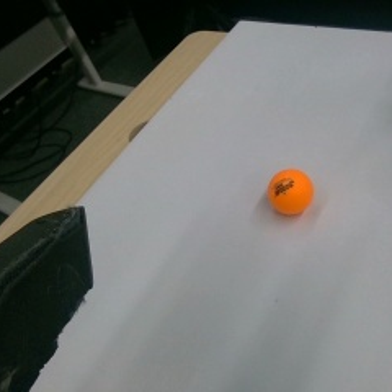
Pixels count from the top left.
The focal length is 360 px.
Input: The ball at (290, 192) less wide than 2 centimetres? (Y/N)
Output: N.
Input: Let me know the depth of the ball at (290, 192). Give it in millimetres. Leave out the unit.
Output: 299
